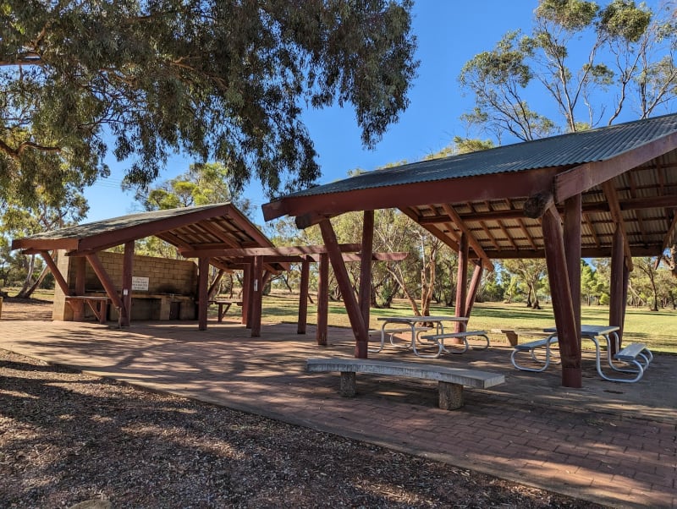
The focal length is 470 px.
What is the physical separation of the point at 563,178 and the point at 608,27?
1877 cm

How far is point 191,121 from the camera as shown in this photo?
941 centimetres

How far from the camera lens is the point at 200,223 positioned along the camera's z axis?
14.5m

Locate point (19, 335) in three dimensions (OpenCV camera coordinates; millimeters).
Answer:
(-7187, 1818, 10625)

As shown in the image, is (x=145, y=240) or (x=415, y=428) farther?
(x=145, y=240)

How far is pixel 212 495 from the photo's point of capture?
294 cm

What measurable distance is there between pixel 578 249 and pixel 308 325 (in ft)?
41.4

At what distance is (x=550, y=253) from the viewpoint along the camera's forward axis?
564cm

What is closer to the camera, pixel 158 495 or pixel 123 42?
pixel 158 495

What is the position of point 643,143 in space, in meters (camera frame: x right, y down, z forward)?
(3.57, -1.30, 5.53)

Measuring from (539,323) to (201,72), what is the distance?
20.4 metres

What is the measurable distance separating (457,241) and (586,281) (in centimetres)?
7728

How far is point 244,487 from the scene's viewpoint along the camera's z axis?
306 cm

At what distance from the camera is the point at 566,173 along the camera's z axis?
4961 millimetres

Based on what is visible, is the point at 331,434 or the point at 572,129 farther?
the point at 572,129

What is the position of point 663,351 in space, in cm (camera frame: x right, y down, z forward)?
(858, 256, 1249)

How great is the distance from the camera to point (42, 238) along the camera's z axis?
12.9m

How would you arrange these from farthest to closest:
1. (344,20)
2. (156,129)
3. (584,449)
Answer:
(156,129), (344,20), (584,449)

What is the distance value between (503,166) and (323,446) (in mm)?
3941

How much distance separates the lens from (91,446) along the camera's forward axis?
3.72m

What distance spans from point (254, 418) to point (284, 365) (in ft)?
10.4

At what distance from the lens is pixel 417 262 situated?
3850 cm

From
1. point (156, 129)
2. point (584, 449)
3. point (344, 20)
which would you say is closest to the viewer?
point (584, 449)
